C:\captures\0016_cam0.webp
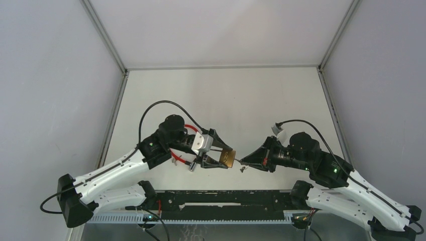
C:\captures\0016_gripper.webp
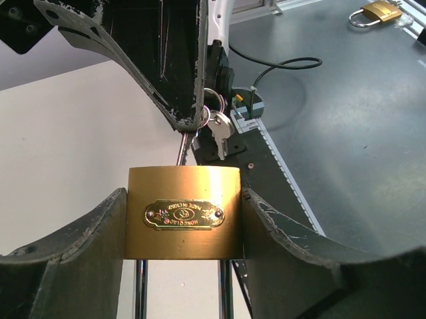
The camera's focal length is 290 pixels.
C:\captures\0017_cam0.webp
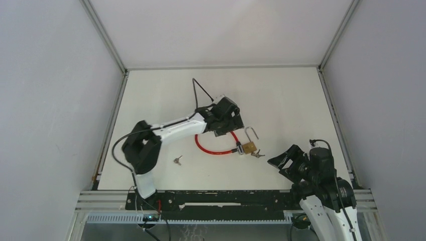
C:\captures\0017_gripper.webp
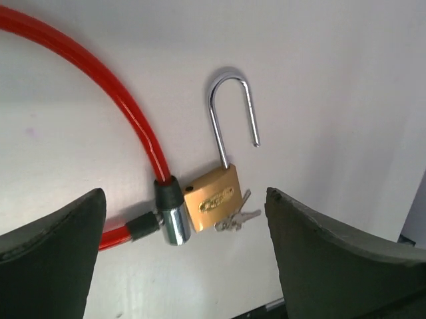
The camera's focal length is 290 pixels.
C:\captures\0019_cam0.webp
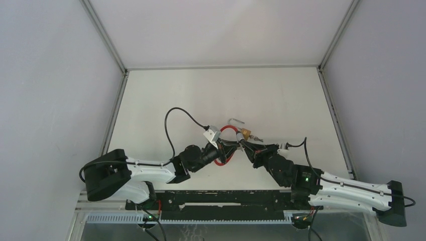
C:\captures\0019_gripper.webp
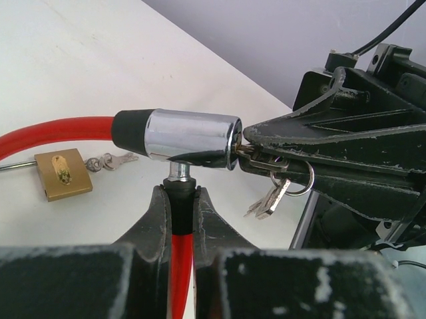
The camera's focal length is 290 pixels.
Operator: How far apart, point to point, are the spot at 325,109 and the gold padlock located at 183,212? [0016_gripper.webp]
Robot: They're about 46.5 cm apart.
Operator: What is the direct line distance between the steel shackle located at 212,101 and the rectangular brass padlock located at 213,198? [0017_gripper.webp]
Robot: Straight line: 8.6 cm.
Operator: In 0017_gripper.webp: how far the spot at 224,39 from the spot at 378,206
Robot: 38.1 cm
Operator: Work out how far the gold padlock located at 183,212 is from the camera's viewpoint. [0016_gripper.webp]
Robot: Roughly 13.3 cm.
